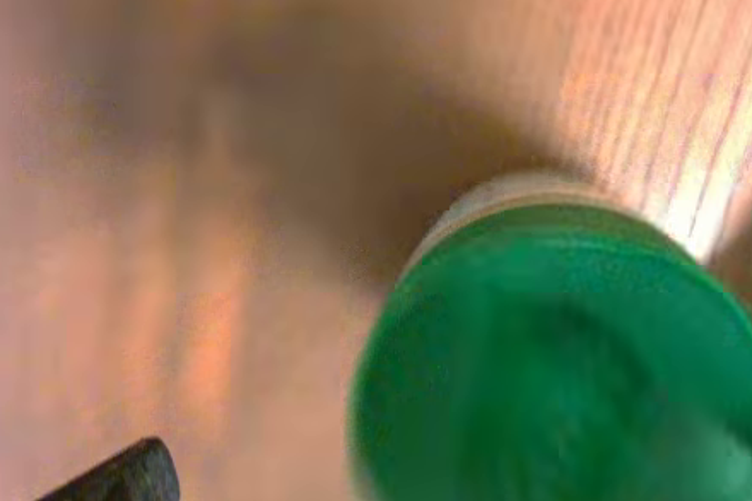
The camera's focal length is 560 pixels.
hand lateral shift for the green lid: 8 millimetres to the right
